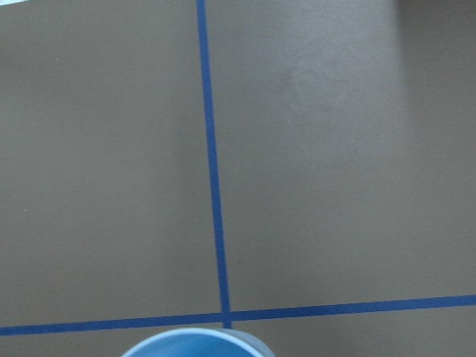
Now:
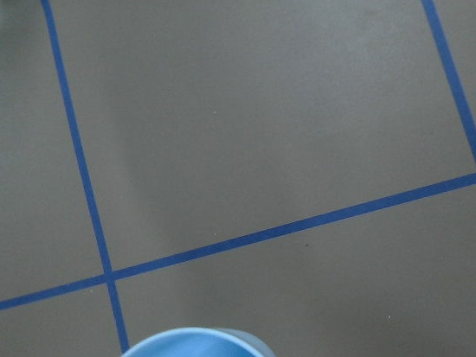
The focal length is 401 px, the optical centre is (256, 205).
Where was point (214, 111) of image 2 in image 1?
[20, 208]
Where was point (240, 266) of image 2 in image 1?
[15, 349]
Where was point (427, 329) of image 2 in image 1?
out of view
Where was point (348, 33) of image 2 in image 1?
[140, 167]
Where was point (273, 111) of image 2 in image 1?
[68, 219]
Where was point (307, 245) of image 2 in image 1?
[71, 342]
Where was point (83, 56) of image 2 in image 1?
out of view
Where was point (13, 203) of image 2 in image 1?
out of view
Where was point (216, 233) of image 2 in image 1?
[1, 315]
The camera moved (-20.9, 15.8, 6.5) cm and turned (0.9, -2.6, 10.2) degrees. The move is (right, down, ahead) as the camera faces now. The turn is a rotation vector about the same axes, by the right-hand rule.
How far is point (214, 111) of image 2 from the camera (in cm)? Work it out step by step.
Same point in image 1: (20, 208)
Lens distortion: small
Corrected for the turn = (20, 208) rotated by (-0.9, 2.6, -10.2) degrees = (48, 253)
Disparity in x = 48 - 214 = -166 px
Pixels from centre = 48 - 256 = -208 px
Depth = (focal length · move right - pixels from centre · move ahead) / disparity = (401 · (-20.9) - (-208) · 6.5) / (-166) = (-8380.9 - (-1352)) / (-166) = -7028.9 / (-166) = 42.3 cm
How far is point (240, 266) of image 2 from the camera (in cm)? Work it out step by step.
Same point in image 1: (15, 349)
Lens distortion: small
Corrected for the turn = (15, 349) rotated by (-0.9, 2.6, -10.2) degrees = (67, 391)
Disparity in x = 67 - 240 = -173 px
Pixels from centre = 67 - 256 = -189 px
Depth = (focal length · move right - pixels from centre · move ahead) / disparity = (401 · (-20.9) - (-189) · 6.5) / (-173) = (-8380.9 - (-1228.5)) / (-173) = -7152.4 / (-173) = 41.3 cm
